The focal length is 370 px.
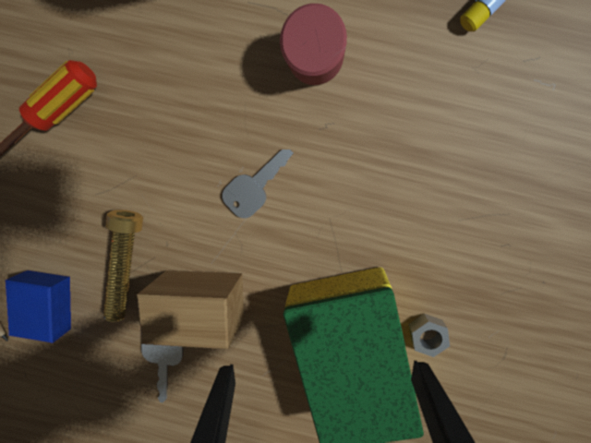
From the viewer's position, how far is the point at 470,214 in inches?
7.79

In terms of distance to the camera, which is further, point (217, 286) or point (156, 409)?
point (156, 409)

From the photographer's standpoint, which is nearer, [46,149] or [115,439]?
[46,149]

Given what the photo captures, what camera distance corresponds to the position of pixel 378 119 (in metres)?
0.19

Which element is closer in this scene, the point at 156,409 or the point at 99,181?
the point at 99,181

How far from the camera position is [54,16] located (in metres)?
0.19

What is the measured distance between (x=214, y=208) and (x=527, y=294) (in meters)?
0.18

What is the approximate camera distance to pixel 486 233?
7.85 inches

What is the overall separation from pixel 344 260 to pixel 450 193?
2.65 inches

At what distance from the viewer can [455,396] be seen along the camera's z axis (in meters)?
0.22

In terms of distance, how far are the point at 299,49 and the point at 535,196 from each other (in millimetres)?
142

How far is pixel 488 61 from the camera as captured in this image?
0.592 feet

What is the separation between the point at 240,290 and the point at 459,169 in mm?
137

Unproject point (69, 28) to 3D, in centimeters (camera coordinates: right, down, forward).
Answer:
(-11.9, -10.2, 19.4)

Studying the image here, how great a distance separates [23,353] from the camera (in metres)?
0.24

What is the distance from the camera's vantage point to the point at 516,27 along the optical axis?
0.578 feet

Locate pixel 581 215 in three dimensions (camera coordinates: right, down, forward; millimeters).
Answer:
(150, -3, 193)

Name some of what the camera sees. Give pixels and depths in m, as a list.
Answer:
- key [253,186]: 0.202 m
- bolt [120,260]: 0.207 m
- nut [433,342]: 0.212 m
- sponge [353,358]: 0.185 m
- cylinder [314,42]: 0.155 m
- block [191,309]: 0.184 m
